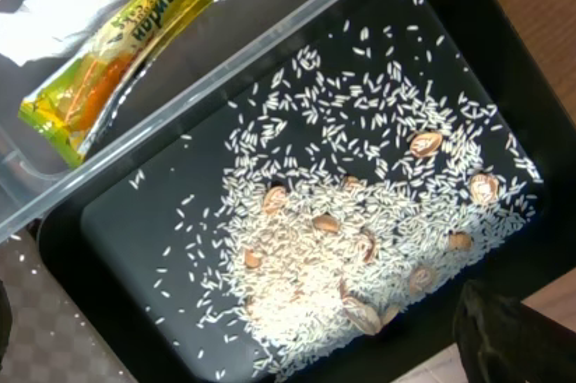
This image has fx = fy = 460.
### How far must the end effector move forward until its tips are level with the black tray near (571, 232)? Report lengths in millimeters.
147 mm

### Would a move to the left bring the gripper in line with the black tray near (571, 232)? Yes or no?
no

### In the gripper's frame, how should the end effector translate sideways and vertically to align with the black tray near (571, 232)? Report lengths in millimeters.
198 mm right and 78 mm down

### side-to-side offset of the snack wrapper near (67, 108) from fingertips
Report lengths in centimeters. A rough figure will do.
9 cm left

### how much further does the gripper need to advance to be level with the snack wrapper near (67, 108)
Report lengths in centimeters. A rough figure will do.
17 cm

